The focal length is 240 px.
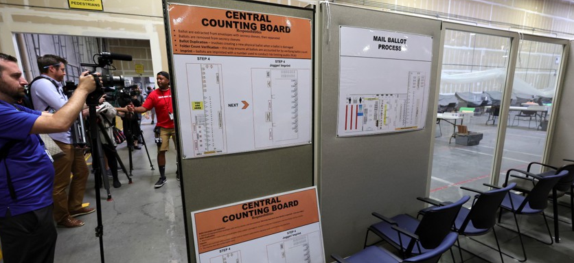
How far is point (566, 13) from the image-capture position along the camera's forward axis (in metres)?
5.93

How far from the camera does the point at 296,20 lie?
59.8 inches

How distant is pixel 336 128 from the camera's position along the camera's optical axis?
5.79ft

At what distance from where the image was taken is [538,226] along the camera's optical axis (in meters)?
2.63

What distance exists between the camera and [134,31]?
11.8ft

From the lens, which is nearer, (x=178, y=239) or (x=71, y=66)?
(x=178, y=239)

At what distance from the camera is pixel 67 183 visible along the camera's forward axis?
2.52 m

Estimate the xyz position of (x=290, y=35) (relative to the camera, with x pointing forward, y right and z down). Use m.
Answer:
(1.52, 0.02, -0.60)

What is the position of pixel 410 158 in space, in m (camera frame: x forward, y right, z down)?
(2.15, 1.10, 0.24)

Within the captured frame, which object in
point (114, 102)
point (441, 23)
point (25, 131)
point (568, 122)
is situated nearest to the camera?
point (25, 131)

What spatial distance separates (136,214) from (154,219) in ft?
0.92

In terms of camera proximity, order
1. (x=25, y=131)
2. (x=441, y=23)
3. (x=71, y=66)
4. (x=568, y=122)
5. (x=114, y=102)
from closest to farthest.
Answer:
(x=25, y=131), (x=441, y=23), (x=568, y=122), (x=114, y=102), (x=71, y=66)

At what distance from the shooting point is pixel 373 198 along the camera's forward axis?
2050mm

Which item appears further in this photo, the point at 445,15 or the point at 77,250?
the point at 445,15

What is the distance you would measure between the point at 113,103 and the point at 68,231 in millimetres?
2411

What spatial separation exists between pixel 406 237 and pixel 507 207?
50.3 inches

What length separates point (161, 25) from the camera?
145 inches

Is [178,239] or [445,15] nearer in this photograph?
[178,239]

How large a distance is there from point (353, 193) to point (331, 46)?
1.14 meters

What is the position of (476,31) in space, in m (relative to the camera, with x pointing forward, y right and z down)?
(2.16, 1.70, -0.89)

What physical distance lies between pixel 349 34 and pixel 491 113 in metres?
3.16

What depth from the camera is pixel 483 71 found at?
4.89 metres

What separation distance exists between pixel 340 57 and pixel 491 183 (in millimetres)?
2574
